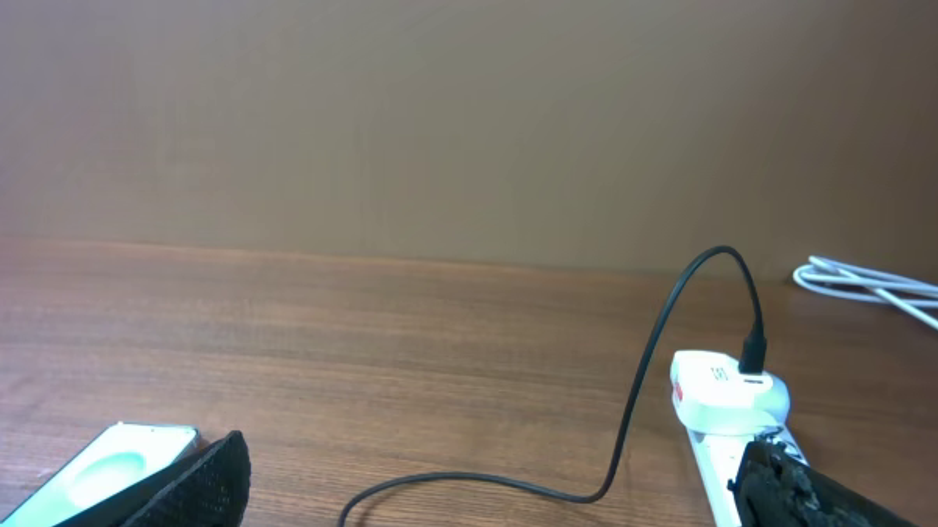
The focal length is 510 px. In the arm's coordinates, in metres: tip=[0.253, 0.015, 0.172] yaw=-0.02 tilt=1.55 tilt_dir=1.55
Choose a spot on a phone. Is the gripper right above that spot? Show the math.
Phone: at (133, 449)
Spot straight below the gripper: below the picture
Error right in the picture: about -0.234 m
Error up in the picture: about 0.179 m
Picture right, in the arm's axes = (cos(yaw), sin(yaw)) = (cos(-0.02), sin(-0.02)) = (1.000, -0.020)
Picture up, in the arm's axes = (-sin(yaw), cos(yaw)) = (0.020, 1.000)
Move = error right * picture right + error up * picture up = -0.234 * (1.000, -0.020) + 0.179 * (0.020, 1.000) = (-0.230, 0.184) m
Target = tip + move = (0.253, 0.015) + (-0.230, 0.184) = (0.023, 0.199) m
Length of the move = sqrt((-0.230)^2 + 0.184^2) = 0.295 m
Lined up (within 0.02 m)? 0.295 >= 0.02, so no
